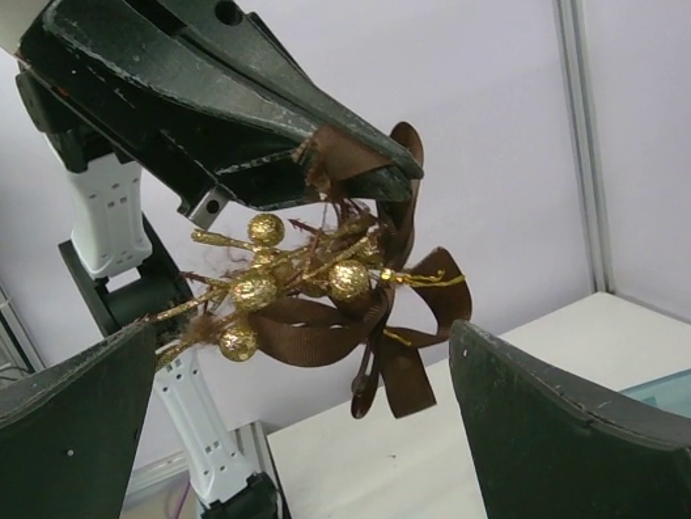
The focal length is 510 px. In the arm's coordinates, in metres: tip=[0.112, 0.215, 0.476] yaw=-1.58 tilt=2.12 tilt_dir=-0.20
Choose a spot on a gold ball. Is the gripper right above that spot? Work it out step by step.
Gold ball: pixel (348, 278)
Going straight down, the gripper lands: below the image
Error right in the image ≈ 0.018 m
Error up in the image ≈ 0.011 m
Image right, in the arm's axes = (cos(yaw), sin(yaw)) = (cos(-1.58), sin(-1.58)) = (-0.009, -1.000)
Image up, in the arm's axes = (-sin(yaw), cos(yaw)) = (1.000, -0.009)
Move = error right × image right + error up × image up = 0.018 × (-0.009, -1.000) + 0.011 × (1.000, -0.009) = (0.011, -0.018) m
Goal = tip + move = (0.112, 0.215) + (0.011, -0.018) = (0.123, 0.197) m
Length of the move = √(0.011² + (-0.018)²) = 0.021 m
Lined up (within 0.02 m)? 0.021 ≥ 0.02, so no
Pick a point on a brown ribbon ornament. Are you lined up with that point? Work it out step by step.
Brown ribbon ornament: pixel (305, 333)
Going straight down, the gripper lands: below the image
Error right in the image ≈ 0.000 m
Error up in the image ≈ 0.013 m
Image right, in the arm's axes = (cos(yaw), sin(yaw)) = (cos(-1.58), sin(-1.58)) = (-0.009, -1.000)
Image up, in the arm's axes = (-sin(yaw), cos(yaw)) = (1.000, -0.009)
Move = error right × image right + error up × image up = 0.000 × (-0.009, -1.000) + 0.013 × (1.000, -0.009) = (0.013, 0.000) m
Goal = tip + move = (0.112, 0.215) + (0.013, 0.000) = (0.125, 0.215) m
Length of the move = √(0.013² + 0.000²) = 0.013 m
Lined up (within 0.02 m)? 0.013 < 0.02, so yes
